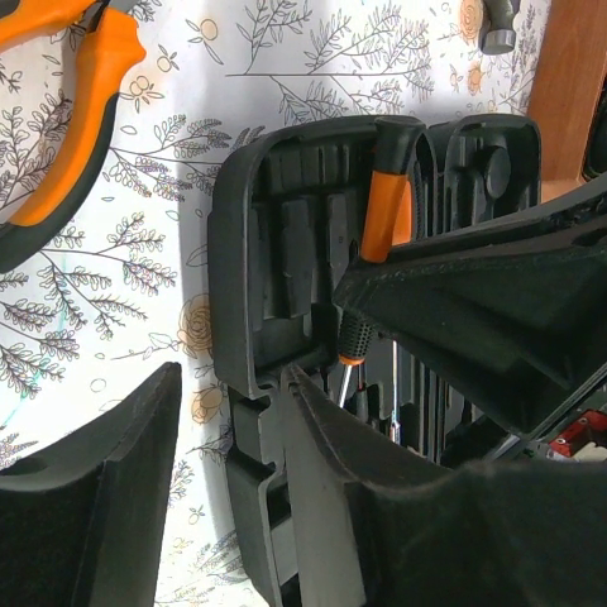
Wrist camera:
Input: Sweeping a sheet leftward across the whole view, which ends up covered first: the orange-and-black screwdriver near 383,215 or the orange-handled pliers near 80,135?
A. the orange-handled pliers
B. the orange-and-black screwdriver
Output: B. the orange-and-black screwdriver
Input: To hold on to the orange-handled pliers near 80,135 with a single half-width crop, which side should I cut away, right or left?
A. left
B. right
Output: B. right
